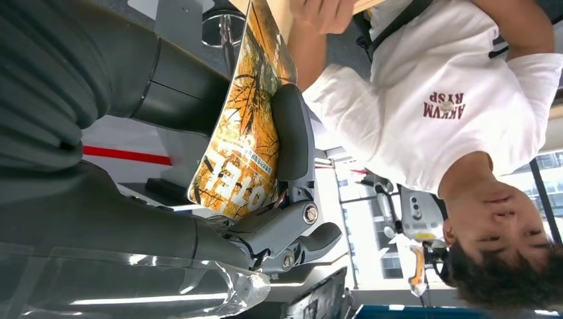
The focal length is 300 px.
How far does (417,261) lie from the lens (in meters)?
1.834
